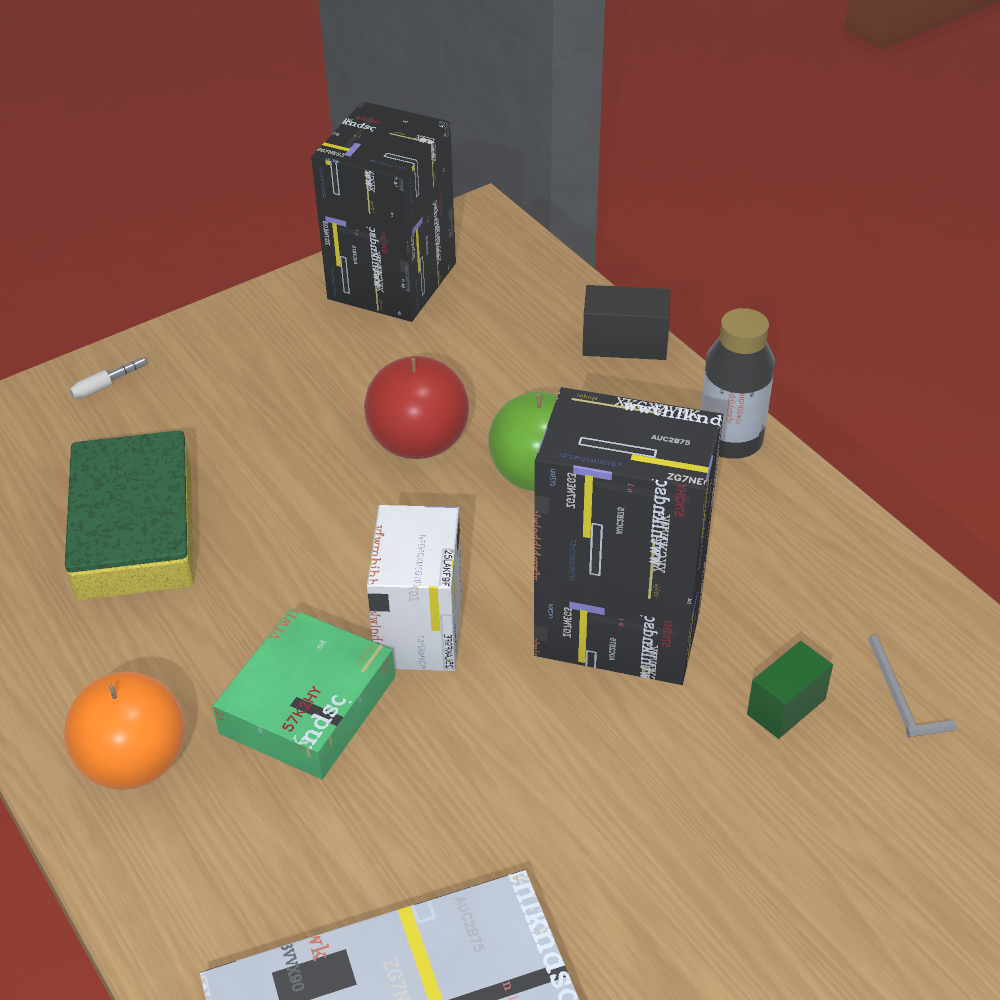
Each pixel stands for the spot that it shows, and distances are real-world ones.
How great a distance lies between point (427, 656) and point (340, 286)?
357 millimetres

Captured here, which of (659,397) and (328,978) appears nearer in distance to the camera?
(328,978)

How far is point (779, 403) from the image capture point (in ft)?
8.052

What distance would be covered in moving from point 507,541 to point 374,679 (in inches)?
5.95

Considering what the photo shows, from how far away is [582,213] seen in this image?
2.267 metres

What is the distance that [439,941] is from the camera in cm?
79.0

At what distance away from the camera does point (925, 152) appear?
2937mm

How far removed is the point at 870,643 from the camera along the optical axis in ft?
3.086

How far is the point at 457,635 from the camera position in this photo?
944mm

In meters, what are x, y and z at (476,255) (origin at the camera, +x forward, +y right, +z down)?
(1.220, -0.018, -0.189)

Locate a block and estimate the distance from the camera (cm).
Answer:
(789,689), 87.8 cm

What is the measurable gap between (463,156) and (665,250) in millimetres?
502

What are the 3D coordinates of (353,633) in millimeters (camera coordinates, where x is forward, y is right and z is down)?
(955, -89, 81)

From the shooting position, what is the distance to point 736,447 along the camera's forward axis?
41.36 inches

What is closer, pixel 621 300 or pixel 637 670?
pixel 637 670

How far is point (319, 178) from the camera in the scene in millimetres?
1104

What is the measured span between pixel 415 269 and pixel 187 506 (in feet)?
0.852

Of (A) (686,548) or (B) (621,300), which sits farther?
(B) (621,300)
